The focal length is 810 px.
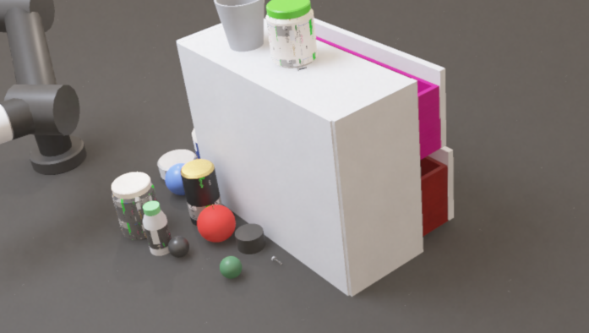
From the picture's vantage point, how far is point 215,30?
5.049 feet

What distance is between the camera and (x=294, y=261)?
1.471 meters

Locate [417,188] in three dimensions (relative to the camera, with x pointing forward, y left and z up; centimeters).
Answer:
(137.3, -20.7, -3.6)

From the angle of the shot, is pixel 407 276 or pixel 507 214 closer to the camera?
pixel 407 276

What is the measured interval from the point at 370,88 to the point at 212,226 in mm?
428

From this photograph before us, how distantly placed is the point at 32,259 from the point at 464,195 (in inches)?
33.25

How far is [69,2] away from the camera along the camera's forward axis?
279.4 cm

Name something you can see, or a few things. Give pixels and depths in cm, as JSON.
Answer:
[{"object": "cup", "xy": [242, 17], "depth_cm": 139.7}, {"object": "jar", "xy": [291, 31], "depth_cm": 132.1}, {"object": "ball", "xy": [231, 267], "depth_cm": 142.6}, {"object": "bottle", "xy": [156, 228], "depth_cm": 149.9}]

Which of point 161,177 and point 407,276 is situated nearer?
point 407,276

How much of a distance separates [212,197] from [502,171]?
584 mm

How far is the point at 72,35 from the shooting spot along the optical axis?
2533 millimetres

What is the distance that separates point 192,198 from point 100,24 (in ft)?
4.018

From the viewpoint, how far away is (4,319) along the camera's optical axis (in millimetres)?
1427

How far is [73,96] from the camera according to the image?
1.531 m

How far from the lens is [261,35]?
144.2 centimetres

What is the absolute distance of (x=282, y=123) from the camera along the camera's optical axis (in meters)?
1.314

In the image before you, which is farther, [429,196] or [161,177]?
[161,177]

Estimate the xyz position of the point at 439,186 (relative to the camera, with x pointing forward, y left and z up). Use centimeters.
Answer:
(144.5, -25.9, -3.5)
